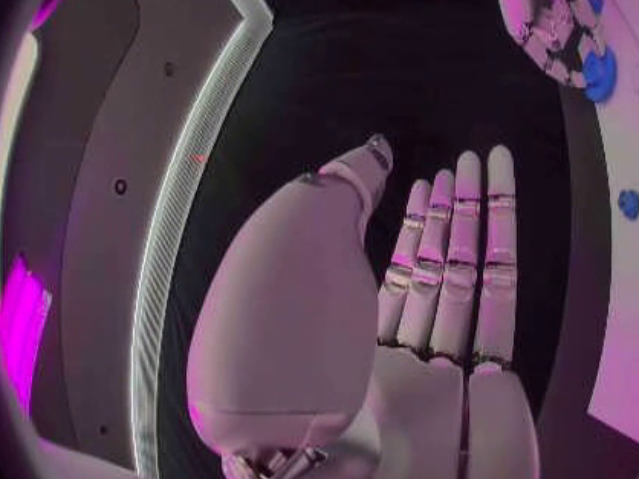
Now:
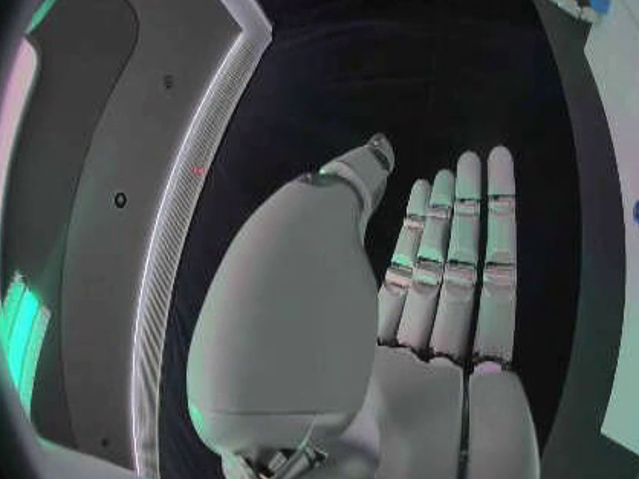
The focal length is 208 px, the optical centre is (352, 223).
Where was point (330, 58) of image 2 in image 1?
[332, 49]
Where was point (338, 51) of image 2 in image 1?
[339, 42]
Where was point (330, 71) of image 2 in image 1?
[331, 61]
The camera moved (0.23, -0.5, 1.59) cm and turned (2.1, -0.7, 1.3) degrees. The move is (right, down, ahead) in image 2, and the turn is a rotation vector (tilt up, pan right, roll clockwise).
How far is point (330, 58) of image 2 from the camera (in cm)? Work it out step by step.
Same point in image 1: (332, 49)
Lens distortion: too large to triangulate
Depth ~ 93.0 cm
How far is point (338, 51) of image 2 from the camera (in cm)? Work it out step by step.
Same point in image 1: (339, 42)
Lens distortion: too large to triangulate
Depth ~ 92.3 cm
